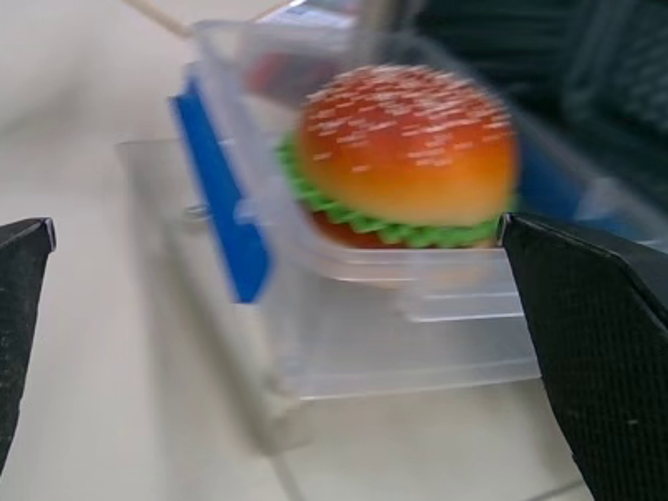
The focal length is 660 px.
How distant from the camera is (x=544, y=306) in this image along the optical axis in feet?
0.303

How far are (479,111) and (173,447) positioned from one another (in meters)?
0.173

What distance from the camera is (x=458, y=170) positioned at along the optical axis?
0.764ft

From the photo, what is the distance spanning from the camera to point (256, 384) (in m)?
0.272

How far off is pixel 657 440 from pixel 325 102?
0.199 metres

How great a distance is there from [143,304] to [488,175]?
15.9cm

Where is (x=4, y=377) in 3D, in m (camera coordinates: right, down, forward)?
(-0.041, 0.016, 0.077)

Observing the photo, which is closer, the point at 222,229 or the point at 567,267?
the point at 567,267

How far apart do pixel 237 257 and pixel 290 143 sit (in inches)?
2.16

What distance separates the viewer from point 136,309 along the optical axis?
0.948 ft

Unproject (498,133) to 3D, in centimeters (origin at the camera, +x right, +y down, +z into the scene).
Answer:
(6.2, -4.5, 25.7)

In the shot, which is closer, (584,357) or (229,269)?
(584,357)

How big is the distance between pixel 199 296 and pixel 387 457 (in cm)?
11.0

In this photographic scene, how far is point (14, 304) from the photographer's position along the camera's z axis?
0.081m

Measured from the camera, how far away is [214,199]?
0.813 feet

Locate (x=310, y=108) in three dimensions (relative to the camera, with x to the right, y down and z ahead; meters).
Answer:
(-0.009, -0.055, 0.251)

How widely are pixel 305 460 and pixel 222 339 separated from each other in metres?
0.065

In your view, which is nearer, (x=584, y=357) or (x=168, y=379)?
(x=584, y=357)

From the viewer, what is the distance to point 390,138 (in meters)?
0.231

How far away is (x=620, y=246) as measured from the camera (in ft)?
0.267

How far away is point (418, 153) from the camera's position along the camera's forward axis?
0.229 meters
